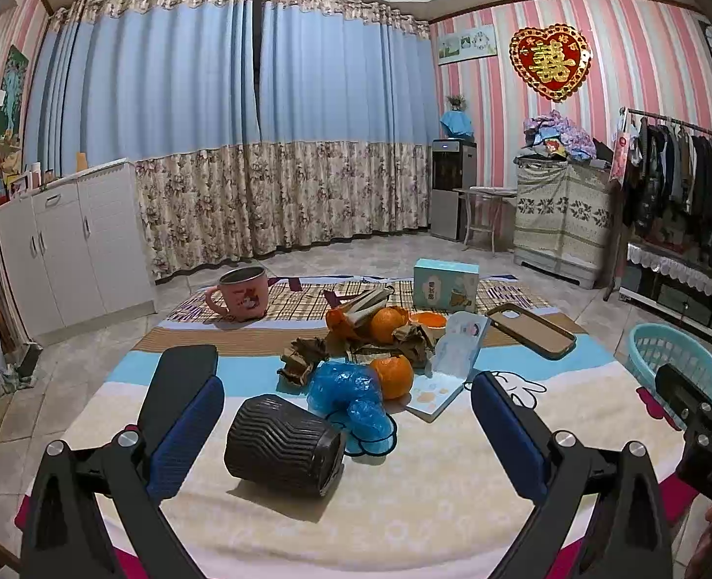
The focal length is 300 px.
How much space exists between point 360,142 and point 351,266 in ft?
4.150

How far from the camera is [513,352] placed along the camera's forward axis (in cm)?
36.4

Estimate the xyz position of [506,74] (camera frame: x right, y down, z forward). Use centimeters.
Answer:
(147.9, -208.0, 210.5)

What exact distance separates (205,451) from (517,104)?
3.181 metres

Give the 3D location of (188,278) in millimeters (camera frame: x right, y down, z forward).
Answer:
(-1280, -85, 2059)

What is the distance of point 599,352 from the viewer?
0.336m

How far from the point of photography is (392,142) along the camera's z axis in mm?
2752

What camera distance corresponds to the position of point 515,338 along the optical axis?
395 mm

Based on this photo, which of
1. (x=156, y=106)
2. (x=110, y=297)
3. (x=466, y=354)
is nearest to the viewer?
(x=466, y=354)

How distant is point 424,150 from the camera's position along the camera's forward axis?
2964 mm

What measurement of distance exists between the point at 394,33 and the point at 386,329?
342.3 centimetres

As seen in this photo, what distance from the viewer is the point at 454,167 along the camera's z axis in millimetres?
2737

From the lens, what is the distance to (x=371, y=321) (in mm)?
390

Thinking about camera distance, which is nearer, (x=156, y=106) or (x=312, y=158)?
(x=156, y=106)

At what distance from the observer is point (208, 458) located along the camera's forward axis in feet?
0.702

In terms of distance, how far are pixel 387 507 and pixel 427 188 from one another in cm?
328.8

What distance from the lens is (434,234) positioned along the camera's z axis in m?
3.146

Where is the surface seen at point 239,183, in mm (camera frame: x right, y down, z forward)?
(-901, -832, 2140)

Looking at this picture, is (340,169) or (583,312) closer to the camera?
(583,312)

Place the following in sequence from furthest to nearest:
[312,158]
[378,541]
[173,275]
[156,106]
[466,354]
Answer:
[312,158] > [173,275] > [156,106] > [466,354] > [378,541]

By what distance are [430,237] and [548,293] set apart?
1.548 m

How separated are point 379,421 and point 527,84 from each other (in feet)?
10.152

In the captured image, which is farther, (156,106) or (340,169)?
(340,169)
